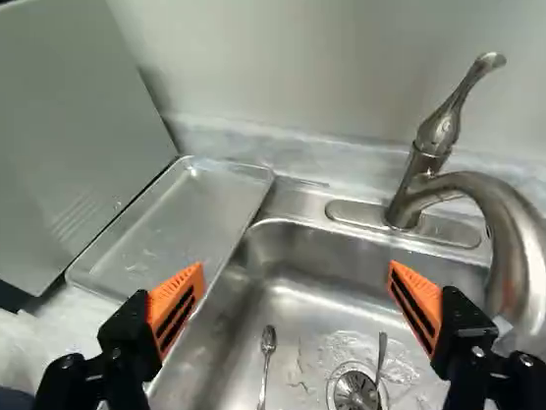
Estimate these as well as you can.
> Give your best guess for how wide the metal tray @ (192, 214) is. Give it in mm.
Just about 329 mm.
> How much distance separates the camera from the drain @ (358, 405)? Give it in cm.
Around 43.1 cm.
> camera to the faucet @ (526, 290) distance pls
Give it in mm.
155 mm from the camera.
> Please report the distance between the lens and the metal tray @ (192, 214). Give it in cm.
About 45.4 cm.
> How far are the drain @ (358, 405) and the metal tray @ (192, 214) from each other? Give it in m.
Just about 0.475 m.
